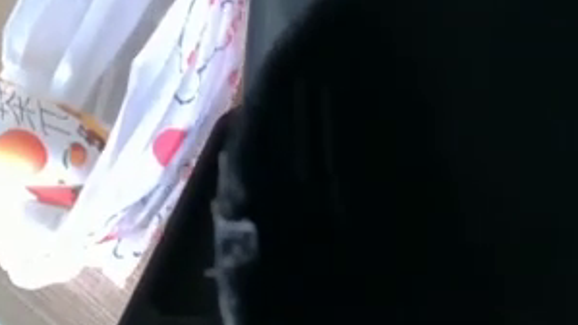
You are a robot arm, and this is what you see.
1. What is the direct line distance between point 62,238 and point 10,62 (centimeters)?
My estimate is 20.2 centimeters.
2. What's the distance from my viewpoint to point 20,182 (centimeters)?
41.2 centimeters, roughly.
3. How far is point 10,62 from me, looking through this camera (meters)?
About 0.524 meters.
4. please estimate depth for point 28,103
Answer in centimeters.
The depth is 40.8 centimeters.
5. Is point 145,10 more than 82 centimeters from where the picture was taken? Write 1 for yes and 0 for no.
0
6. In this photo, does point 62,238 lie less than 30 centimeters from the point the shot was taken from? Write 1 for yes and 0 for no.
0
